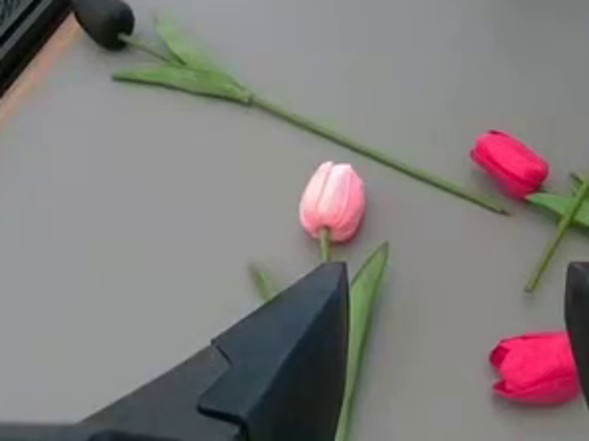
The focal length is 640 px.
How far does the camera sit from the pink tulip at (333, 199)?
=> 34.1 cm.
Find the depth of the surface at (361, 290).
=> 31.2 cm.
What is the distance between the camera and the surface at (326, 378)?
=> 8.7 cm.
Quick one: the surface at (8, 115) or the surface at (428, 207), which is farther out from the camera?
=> The surface at (8, 115).
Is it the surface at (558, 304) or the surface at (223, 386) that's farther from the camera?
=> The surface at (558, 304).
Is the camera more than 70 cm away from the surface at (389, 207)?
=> No.
